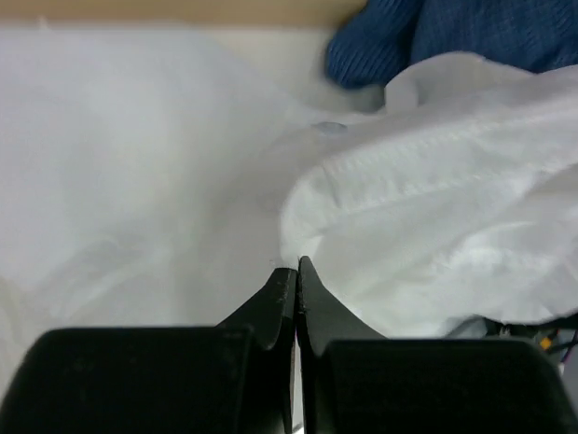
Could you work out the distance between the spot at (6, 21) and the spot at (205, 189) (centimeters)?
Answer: 16.2
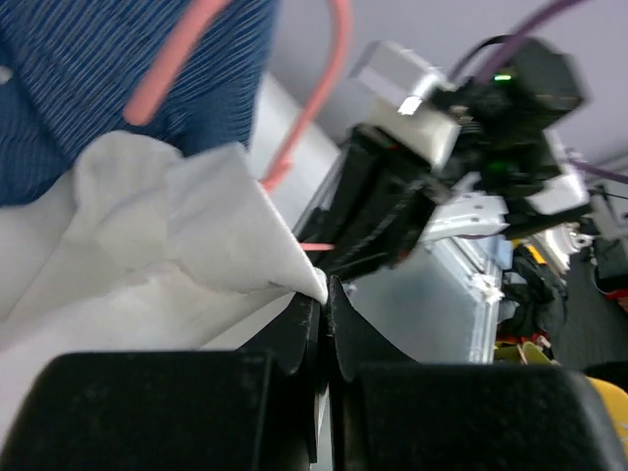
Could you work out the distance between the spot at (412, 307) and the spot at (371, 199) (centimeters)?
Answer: 58.6
